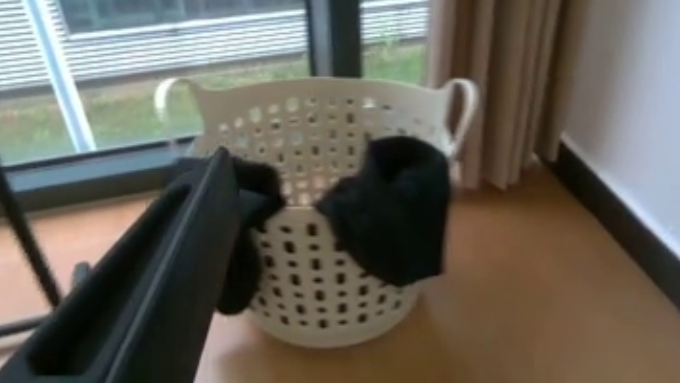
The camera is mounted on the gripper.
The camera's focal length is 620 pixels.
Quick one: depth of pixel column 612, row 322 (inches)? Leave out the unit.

36.0

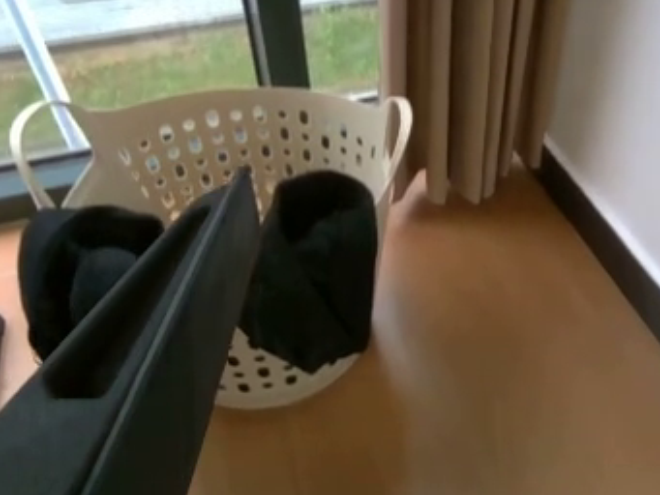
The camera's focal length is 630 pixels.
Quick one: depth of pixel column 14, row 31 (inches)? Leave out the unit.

45.7

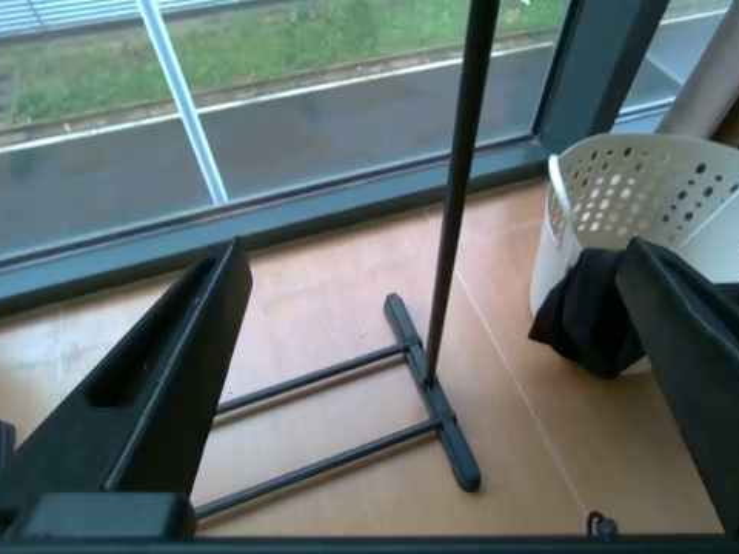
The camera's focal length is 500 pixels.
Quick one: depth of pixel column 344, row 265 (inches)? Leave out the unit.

41.7

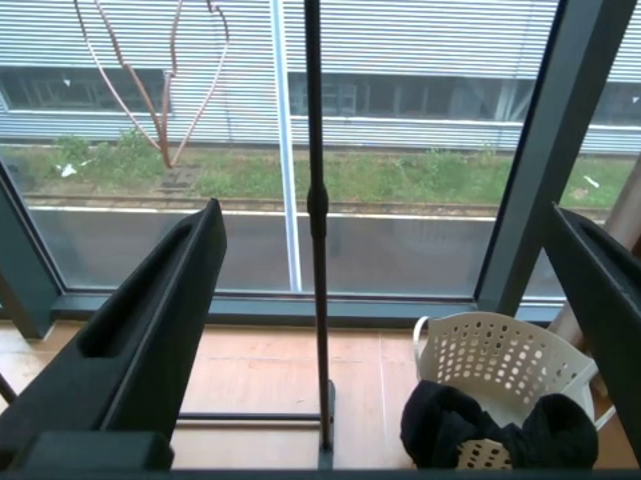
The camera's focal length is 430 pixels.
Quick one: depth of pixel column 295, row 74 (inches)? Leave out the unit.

40.7

